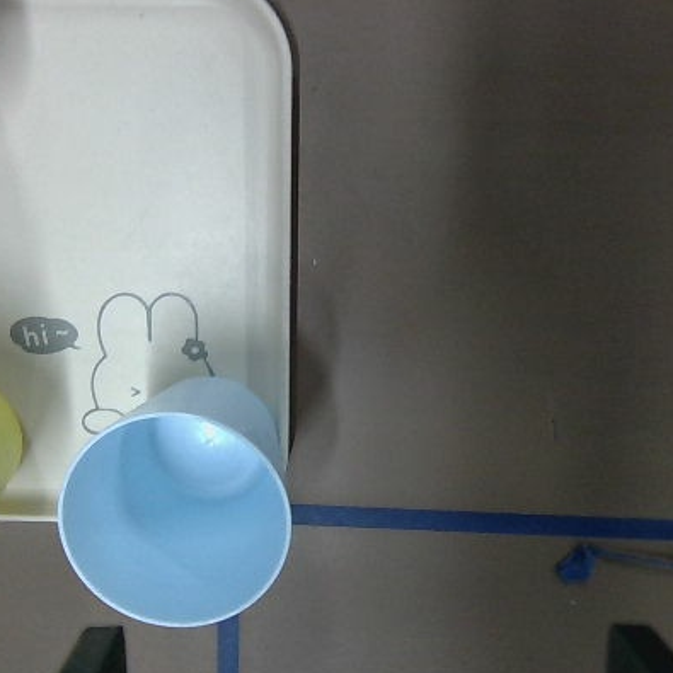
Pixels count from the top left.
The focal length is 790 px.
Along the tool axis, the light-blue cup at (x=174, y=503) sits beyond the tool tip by 6.4 inches.
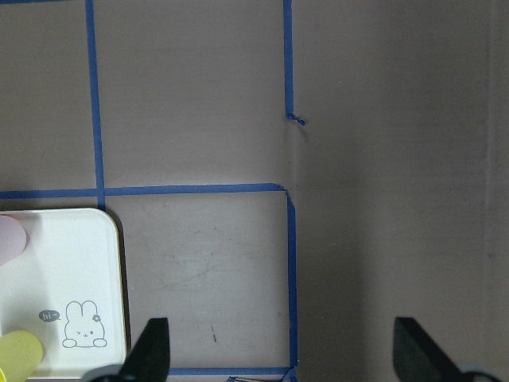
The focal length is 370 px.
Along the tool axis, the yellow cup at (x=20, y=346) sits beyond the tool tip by 10.5 inches.
